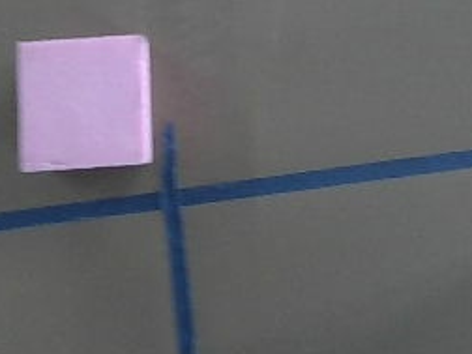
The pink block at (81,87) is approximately 2.3 inches in width.
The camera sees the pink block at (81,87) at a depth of 15.5 inches.
